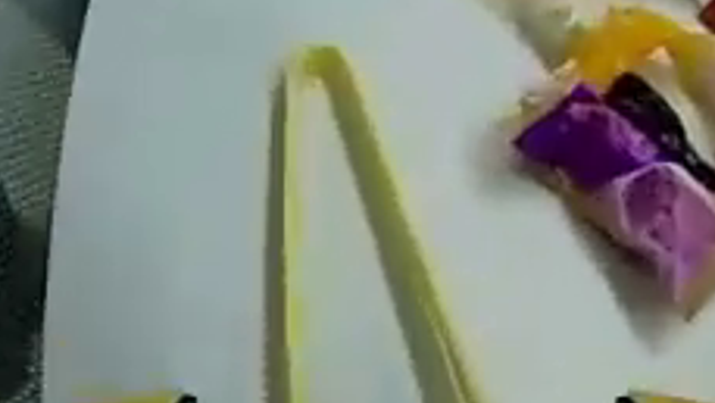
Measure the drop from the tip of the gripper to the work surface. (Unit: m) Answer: The tool tip's height over the work surface is 0.033 m.
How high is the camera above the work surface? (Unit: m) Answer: The camera is 0.167 m above the work surface.
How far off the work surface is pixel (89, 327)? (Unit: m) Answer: Measured up from the work surface, pixel (89, 327) is at 0.000 m.
